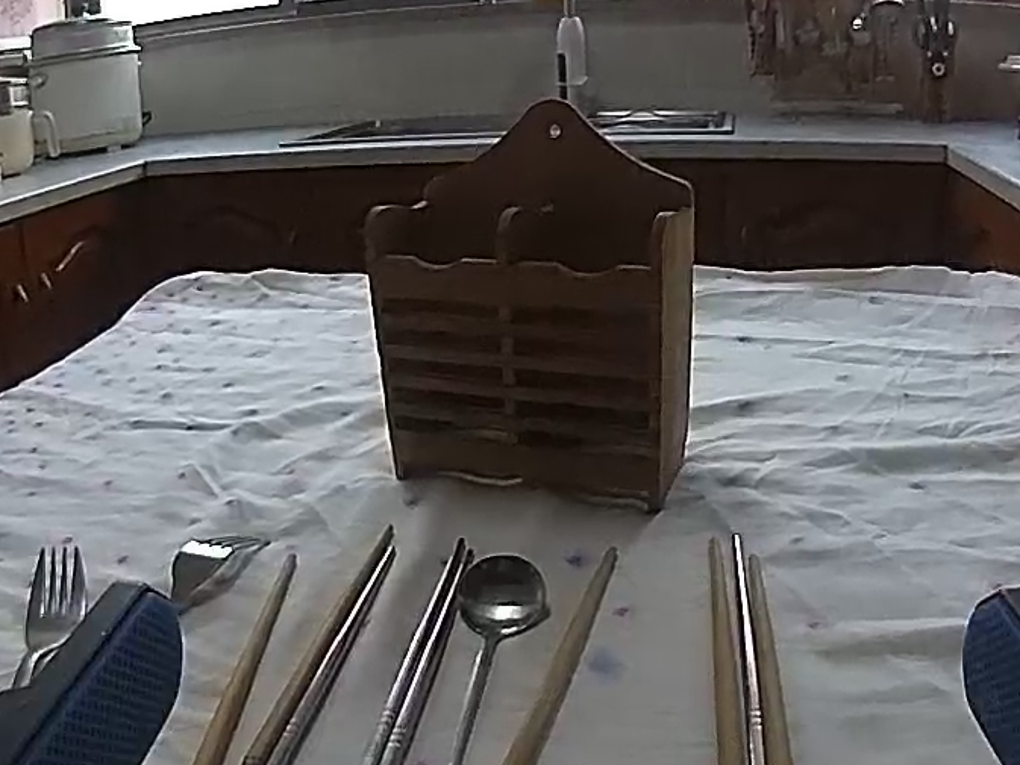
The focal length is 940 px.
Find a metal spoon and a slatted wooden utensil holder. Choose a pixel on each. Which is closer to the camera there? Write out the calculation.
Metal spoon: pixel (503, 594), depth ≈ 35.0 cm
Slatted wooden utensil holder: pixel (537, 281), depth ≈ 42.2 cm
Compare the depths: 35.0 < 42.2
Closer: metal spoon
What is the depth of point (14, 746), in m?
0.068
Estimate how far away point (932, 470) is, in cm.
45.2
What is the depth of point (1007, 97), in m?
1.767
